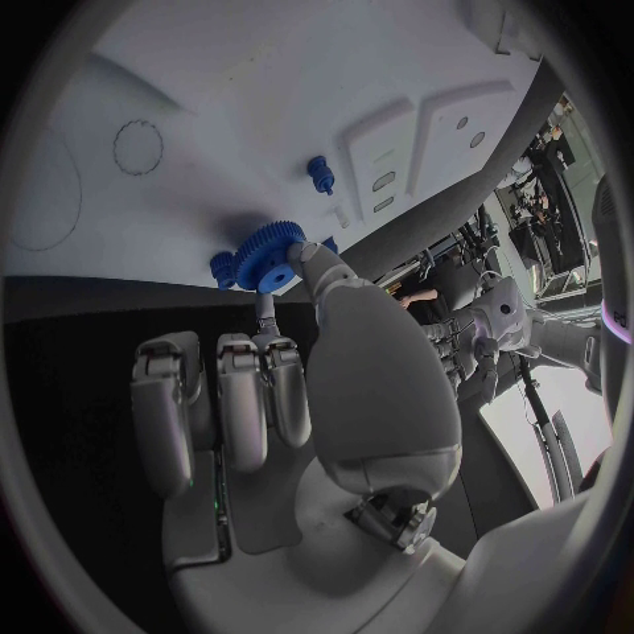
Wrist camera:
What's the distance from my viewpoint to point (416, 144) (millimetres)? around 106 millimetres
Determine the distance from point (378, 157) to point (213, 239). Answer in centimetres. around 13.1 centimetres
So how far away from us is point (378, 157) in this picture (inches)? around 4.1 inches
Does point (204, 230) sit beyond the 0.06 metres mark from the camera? yes
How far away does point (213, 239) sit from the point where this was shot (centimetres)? around 11.6 centimetres
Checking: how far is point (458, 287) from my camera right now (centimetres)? around 118.1 centimetres
